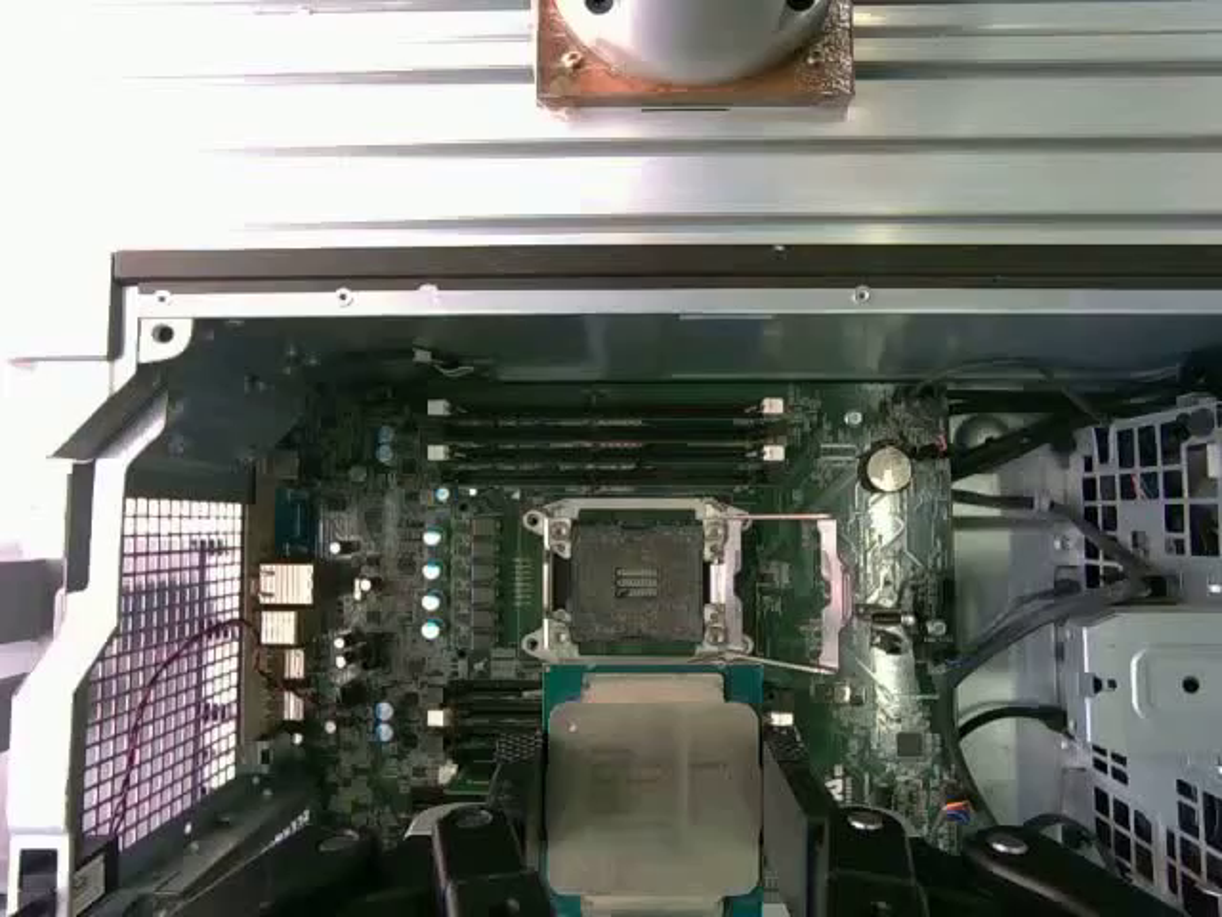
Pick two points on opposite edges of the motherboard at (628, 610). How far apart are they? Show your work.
Actual size ≈ 28.2 cm
Opposite edges: (322, 608), (947, 613)
Size in pixels = √((947 - 322)² + (613 - 608)²) = 625 px
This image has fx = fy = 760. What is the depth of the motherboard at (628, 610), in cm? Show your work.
Depth = focal length × actual size / size in pixels = 760 × 28.2 / 625 = 34.3 cm
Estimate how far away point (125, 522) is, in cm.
22.2
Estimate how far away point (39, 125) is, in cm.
38.2
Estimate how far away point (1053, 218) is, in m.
0.366
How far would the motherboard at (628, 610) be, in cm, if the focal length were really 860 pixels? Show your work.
Depth = focal length × actual size / size in pixels = 860 × 28.2 / 625 = 38.8 cm
